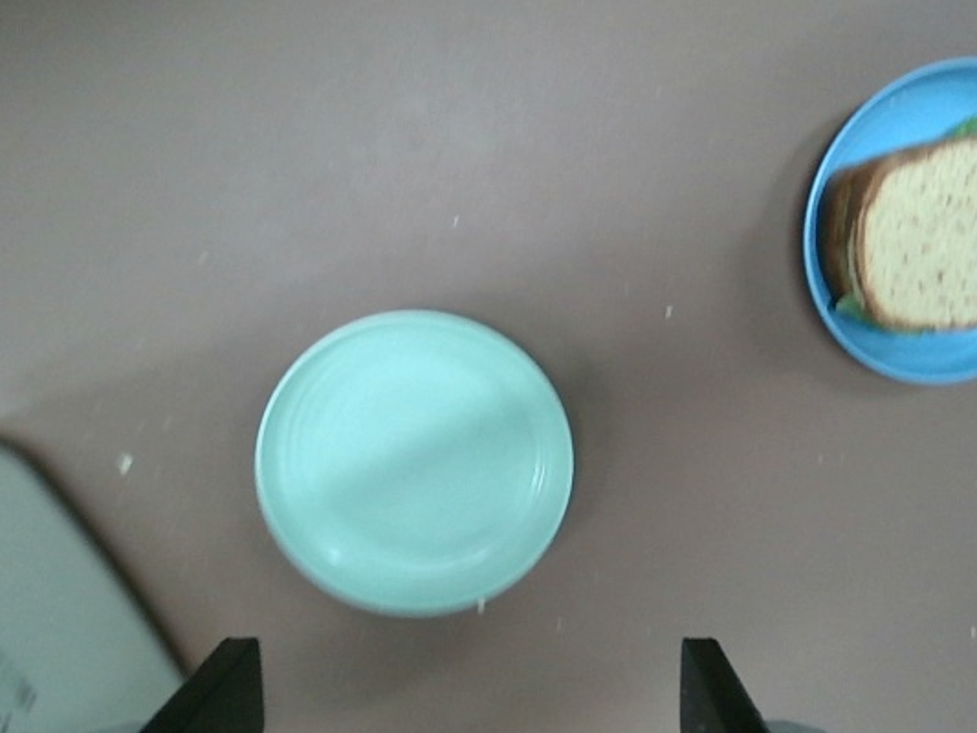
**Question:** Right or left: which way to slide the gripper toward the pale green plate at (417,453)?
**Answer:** Should be left.

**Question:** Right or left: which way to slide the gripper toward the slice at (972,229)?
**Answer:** Should be right.

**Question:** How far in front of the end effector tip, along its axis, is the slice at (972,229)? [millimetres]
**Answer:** The slice at (972,229): 254 millimetres.

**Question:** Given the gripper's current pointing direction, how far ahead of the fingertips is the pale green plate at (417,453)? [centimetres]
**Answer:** Approximately 30.1 centimetres.

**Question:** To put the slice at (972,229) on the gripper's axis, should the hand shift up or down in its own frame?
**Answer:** You'd move up.

